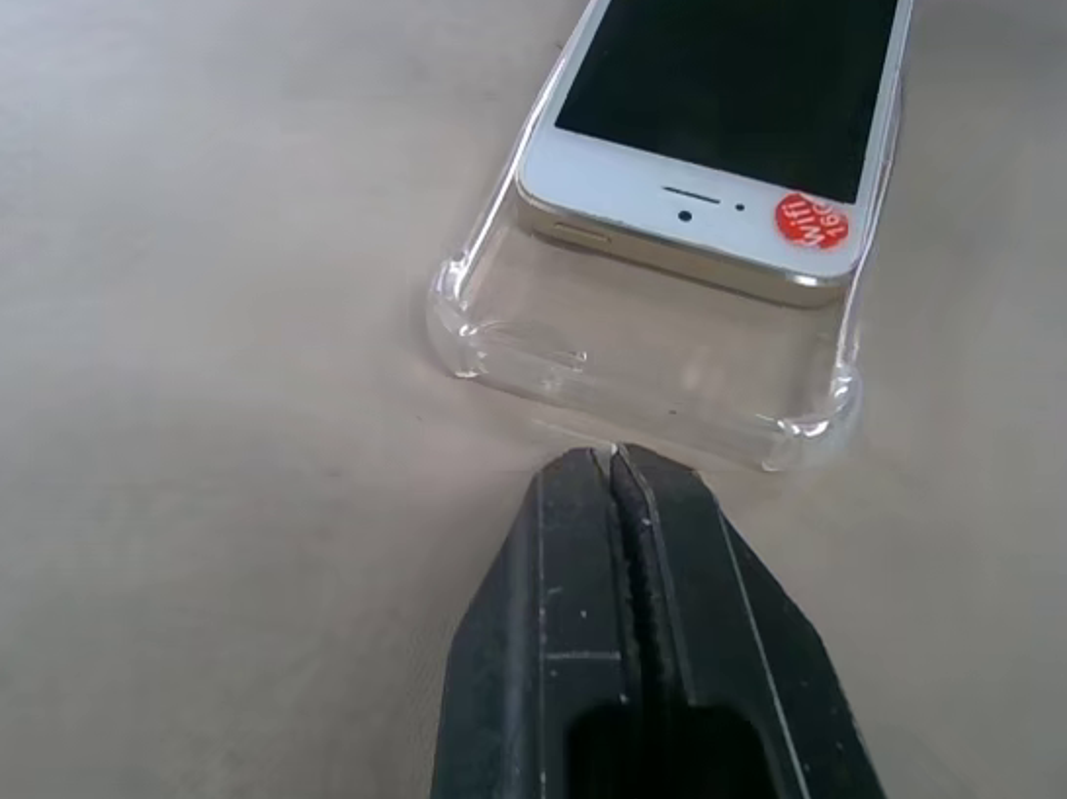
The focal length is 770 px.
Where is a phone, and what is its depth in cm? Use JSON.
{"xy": [708, 145], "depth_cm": 12.4}
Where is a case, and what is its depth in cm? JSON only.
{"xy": [733, 376], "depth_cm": 11.5}
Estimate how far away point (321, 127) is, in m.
0.140
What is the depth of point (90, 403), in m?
0.111
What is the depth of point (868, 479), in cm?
10.6
